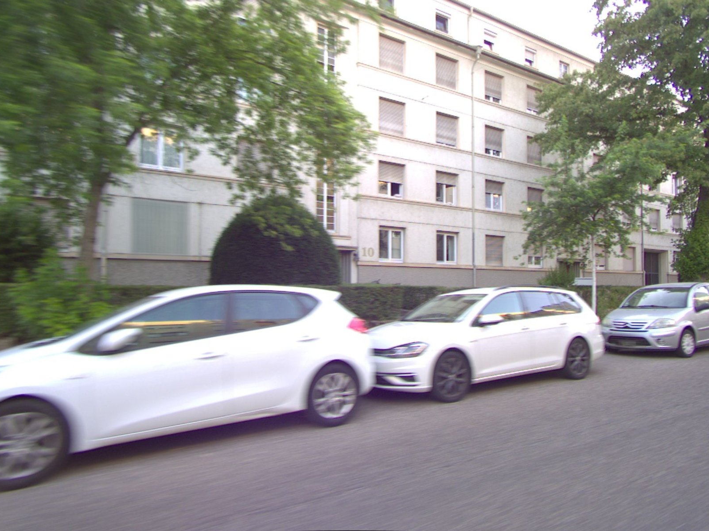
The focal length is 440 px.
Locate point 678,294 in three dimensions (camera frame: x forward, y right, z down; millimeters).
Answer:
(9511, 7048, 603)

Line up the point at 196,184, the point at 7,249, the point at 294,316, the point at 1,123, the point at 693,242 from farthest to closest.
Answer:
the point at 693,242
the point at 196,184
the point at 7,249
the point at 1,123
the point at 294,316

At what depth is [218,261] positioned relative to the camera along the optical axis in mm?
12180

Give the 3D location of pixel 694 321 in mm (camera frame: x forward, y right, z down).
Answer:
(9256, 7203, 1148)

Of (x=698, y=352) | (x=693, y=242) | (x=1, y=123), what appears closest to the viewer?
(x=1, y=123)

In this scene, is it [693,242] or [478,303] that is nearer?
[478,303]

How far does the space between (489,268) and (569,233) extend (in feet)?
31.1

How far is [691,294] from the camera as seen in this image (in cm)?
953

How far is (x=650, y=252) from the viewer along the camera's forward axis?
35369mm

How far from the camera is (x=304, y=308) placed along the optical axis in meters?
4.62

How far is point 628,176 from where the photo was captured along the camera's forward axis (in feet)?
47.6

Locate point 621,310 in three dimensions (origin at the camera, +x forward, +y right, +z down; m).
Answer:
(9.61, 5.88, 0.96)

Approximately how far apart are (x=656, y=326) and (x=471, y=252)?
15.2 m

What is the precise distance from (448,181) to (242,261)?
14909mm

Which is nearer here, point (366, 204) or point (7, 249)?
point (7, 249)

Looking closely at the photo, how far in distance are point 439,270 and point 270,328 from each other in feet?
62.9

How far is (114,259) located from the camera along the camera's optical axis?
15166mm

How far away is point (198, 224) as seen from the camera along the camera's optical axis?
16625mm

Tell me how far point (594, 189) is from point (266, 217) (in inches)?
438

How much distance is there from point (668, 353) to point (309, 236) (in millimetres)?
8763

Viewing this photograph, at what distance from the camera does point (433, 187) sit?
894 inches

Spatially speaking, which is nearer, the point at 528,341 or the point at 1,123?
the point at 1,123

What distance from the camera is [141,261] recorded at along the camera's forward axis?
15583 millimetres
